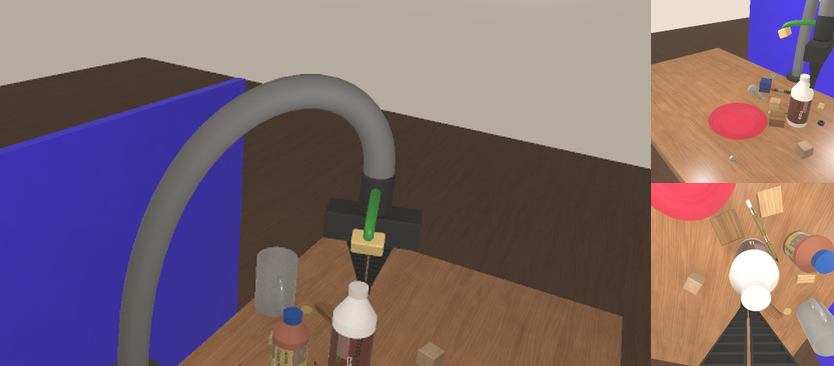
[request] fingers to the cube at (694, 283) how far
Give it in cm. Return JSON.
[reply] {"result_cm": 16.5}
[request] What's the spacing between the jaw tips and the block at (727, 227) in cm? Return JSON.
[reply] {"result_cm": 14.6}
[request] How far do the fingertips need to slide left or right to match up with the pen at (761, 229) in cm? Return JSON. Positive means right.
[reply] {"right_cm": 2.7}
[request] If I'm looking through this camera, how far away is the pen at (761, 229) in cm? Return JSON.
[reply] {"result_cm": 25.1}
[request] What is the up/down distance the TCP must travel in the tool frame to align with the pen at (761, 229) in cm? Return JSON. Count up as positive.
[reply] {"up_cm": 8.0}
